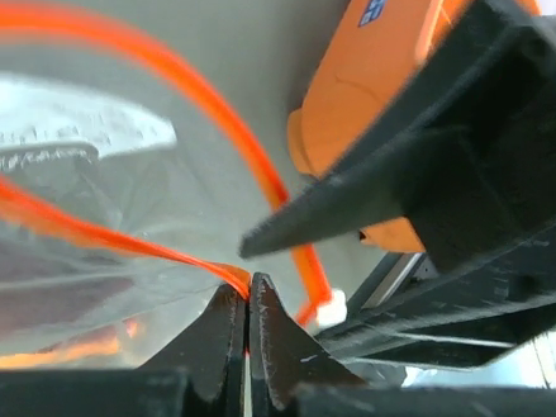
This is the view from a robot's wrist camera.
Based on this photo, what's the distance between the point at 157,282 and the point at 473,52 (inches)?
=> Taking depth into account, the point at 157,282 and the point at 473,52 are 11.8 in apart.
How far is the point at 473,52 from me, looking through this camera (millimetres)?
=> The estimated depth of the point at 473,52 from the camera is 154 mm.
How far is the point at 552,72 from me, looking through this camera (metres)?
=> From where the picture was taken, the point at 552,72 is about 0.150 m away.
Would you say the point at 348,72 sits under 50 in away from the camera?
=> Yes.
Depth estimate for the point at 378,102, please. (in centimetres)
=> The point at 378,102 sits 44.9 cm from the camera.
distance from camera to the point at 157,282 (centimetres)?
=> The point at 157,282 sits 38.9 cm from the camera.
